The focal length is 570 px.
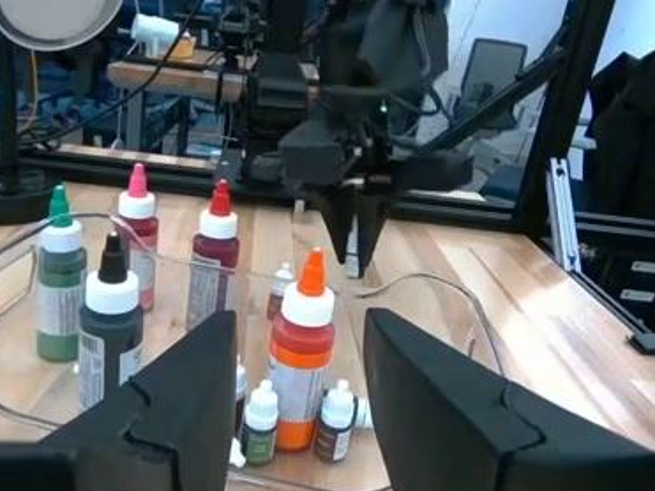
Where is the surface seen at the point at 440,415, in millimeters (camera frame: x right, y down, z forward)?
(14, 22, 75)

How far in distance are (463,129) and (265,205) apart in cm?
29.4

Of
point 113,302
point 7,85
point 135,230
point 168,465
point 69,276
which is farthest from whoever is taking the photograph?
point 7,85

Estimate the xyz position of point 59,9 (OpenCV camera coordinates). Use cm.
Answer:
(-25.1, -22.1, 50.4)

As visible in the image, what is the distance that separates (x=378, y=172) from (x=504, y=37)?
4.51 metres

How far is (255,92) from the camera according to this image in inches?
26.64

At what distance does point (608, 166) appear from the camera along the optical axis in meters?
2.33

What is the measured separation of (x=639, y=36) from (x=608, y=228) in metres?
3.22

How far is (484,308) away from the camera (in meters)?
0.58

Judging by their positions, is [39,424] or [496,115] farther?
[496,115]

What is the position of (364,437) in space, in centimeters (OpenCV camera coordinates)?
(2.2, 12.1, 36.7)

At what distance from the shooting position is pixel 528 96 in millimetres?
785

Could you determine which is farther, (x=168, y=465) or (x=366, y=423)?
(x=366, y=423)

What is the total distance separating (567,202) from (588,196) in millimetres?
1778

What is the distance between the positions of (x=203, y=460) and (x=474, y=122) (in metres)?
0.79

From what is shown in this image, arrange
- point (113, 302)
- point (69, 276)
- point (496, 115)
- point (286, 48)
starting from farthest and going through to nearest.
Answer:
point (496, 115)
point (286, 48)
point (69, 276)
point (113, 302)

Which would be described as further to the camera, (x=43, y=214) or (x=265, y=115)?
(x=265, y=115)

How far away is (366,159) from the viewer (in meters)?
0.45

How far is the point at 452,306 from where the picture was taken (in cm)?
57.7

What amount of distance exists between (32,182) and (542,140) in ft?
2.13

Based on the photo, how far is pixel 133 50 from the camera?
2.14 meters

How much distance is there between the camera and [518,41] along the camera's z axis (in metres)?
4.51

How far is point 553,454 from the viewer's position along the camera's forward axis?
0.199 feet
